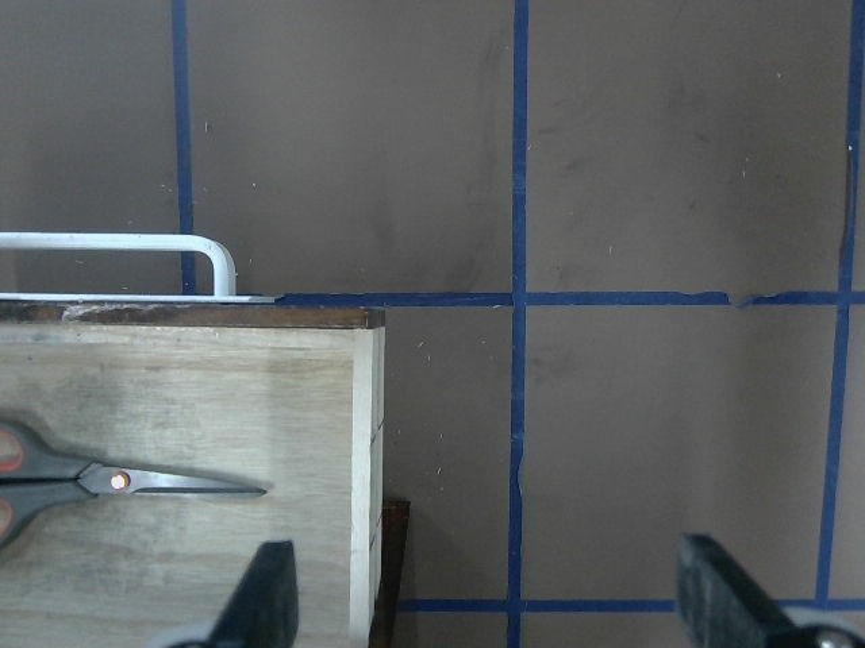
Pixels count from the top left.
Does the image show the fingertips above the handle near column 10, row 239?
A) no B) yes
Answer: A)
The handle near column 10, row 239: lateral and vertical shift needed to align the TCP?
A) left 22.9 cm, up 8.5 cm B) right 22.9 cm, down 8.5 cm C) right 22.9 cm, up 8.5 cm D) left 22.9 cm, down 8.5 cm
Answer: A)
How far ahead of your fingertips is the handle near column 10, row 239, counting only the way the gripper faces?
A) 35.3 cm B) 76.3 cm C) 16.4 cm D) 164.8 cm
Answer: C)
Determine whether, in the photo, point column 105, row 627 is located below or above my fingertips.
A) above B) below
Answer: B)
